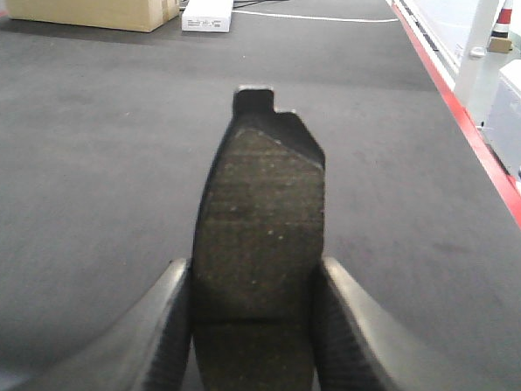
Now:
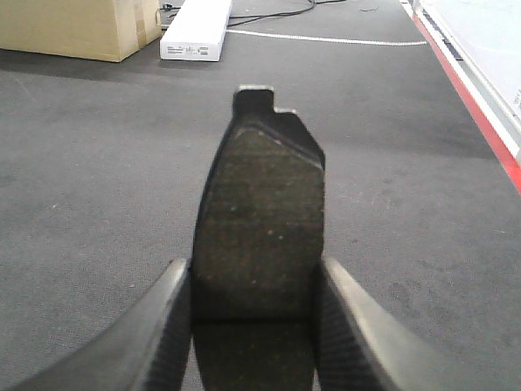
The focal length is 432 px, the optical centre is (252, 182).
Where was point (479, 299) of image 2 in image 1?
[408, 157]
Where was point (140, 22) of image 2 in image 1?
[164, 1]
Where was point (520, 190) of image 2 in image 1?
[450, 107]
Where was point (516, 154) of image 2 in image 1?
[453, 89]
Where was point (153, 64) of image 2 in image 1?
[176, 33]
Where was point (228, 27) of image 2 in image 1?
[234, 8]
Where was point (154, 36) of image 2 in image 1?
[174, 14]
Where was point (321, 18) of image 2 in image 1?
[311, 3]
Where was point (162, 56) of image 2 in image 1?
[183, 28]
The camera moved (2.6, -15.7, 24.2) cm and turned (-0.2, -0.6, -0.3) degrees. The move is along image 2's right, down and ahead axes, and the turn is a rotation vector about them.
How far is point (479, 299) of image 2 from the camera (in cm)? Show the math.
Same point in image 1: (408, 157)
Lens distortion: small
Without the rotation = (408, 157) rotated by (0.2, 0.6, 0.3) degrees = (413, 156)
Disparity in y = 156 - 299 = -143 px
Pixels from centre = 156 - 182 = -26 px
Depth = (focal length * move down - pixels from centre * move ahead) / disparity = (432 * (-15.7) - (-26) * 24.2) / (-143) = (-6782.4 - (-629.2)) / (-143) = -6153.2 / (-143) = 43.0 cm
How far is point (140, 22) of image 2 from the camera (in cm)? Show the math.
Same point in image 1: (164, 1)
Lens distortion: small
Without the rotation = (164, 1) rotated by (0.2, 0.6, 0.3) degrees = (170, -1)
Disparity in x = 170 - 140 = 30 px
Pixels from centre = 170 - 252 = -82 px
Depth = (focal length * move right - pixels from centre * move ahead) / disparity = (432 * 2.6 - (-82) * 24.2) / 30 = (1123.2 - (-1984.4)) / 30 = 3107.6 / 30 = 103.6 cm
